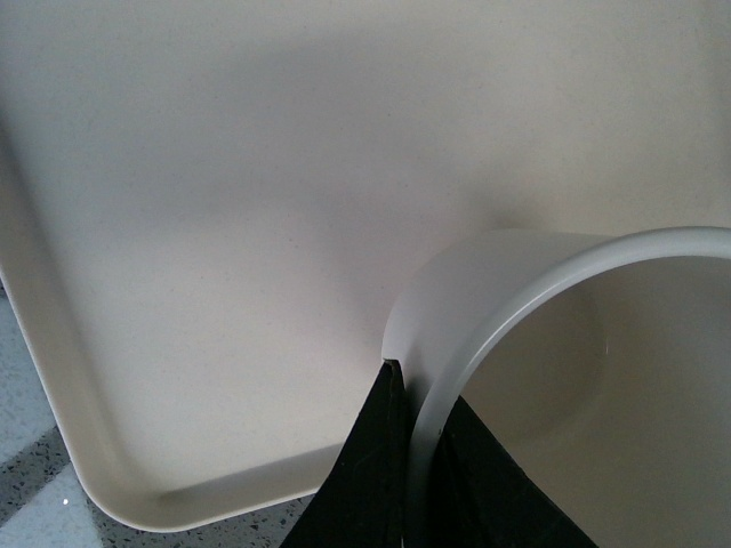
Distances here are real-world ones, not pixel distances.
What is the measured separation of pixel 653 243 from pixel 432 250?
11.2cm

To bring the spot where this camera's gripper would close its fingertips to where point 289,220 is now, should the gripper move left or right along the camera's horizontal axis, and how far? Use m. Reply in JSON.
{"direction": "left", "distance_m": 0.038}

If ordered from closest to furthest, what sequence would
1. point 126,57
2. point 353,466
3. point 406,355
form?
point 353,466 < point 406,355 < point 126,57

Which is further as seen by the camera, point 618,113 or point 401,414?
point 618,113

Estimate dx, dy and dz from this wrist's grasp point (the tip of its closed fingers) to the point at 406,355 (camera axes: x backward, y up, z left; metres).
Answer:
(-0.005, 0.004, -0.001)

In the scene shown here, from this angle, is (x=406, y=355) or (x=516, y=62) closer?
(x=406, y=355)

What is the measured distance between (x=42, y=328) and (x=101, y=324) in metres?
0.020

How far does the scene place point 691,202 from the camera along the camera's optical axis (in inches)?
7.21

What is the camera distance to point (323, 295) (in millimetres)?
178

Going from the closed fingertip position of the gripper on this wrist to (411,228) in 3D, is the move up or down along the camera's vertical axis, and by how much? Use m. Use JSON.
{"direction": "up", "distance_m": 0.042}

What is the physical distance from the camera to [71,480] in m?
0.179

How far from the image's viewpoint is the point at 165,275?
0.174 meters

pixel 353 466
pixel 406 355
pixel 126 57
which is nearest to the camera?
pixel 353 466

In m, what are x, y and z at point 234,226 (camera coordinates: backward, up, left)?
(-0.174, 0.021, 0.049)

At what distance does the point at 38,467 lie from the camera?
0.583 ft

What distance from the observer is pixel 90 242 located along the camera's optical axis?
0.561ft

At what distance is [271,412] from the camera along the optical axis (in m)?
0.181

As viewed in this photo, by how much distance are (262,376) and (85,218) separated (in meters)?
0.090

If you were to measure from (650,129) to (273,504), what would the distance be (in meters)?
0.210

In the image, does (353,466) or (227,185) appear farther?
(227,185)

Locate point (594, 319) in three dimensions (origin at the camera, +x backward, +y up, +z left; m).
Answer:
(-0.159, -0.013, -0.081)

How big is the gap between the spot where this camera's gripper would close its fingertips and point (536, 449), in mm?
85

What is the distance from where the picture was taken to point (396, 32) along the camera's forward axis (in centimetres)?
17.1

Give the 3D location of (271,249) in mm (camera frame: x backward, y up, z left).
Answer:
(-175, 12, 36)

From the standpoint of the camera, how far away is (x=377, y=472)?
0.067 meters

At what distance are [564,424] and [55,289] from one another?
194mm

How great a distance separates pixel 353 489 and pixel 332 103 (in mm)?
145
